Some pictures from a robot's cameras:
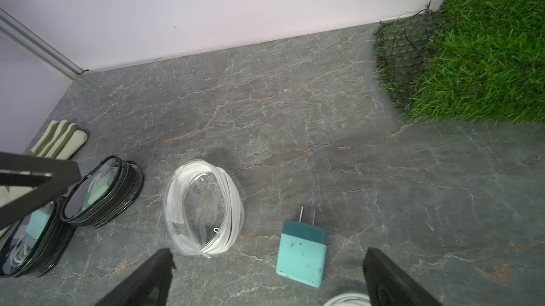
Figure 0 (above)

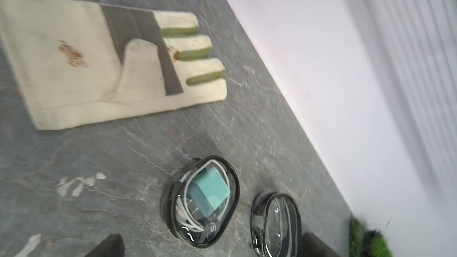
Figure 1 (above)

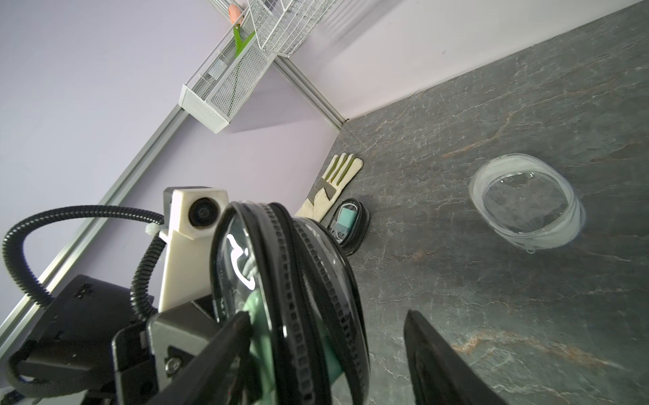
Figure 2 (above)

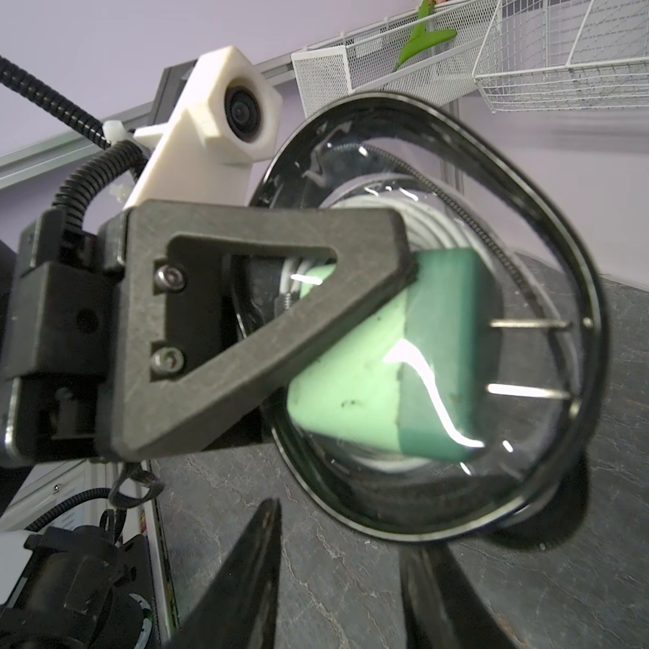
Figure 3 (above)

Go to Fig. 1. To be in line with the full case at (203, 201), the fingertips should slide 0.3 centimeters left.
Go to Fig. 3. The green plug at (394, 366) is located 4.6 centimeters from the end effector's fingertips.
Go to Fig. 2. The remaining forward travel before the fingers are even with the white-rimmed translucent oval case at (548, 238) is 11.4 centimeters.
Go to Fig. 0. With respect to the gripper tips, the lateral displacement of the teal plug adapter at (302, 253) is 3.1 centimeters right.
